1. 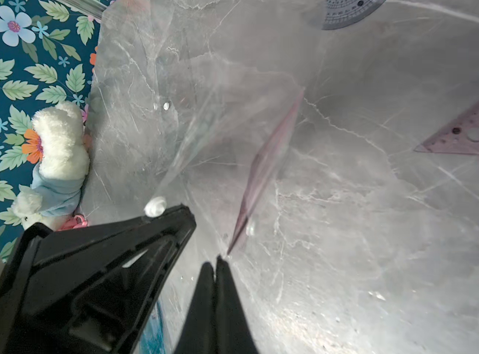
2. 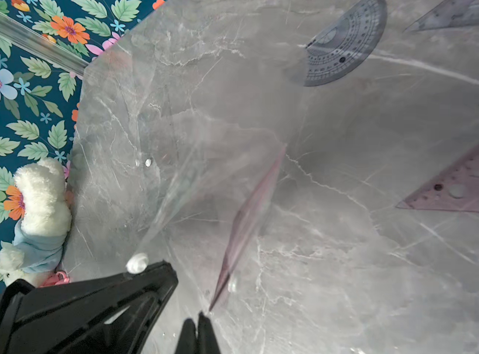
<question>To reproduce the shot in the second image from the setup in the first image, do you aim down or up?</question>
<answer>up</answer>
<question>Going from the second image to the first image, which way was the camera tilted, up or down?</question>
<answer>down</answer>
